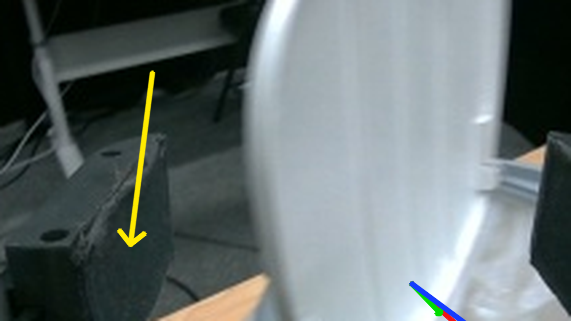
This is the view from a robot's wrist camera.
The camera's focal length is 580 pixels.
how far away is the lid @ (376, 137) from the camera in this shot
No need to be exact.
18cm

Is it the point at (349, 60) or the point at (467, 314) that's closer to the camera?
The point at (349, 60)

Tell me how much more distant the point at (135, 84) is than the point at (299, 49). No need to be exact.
218cm

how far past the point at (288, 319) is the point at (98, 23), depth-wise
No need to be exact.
195cm

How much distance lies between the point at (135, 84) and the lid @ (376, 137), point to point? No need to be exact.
224cm

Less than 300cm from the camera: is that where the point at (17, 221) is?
Yes

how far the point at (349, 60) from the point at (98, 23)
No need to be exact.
210cm

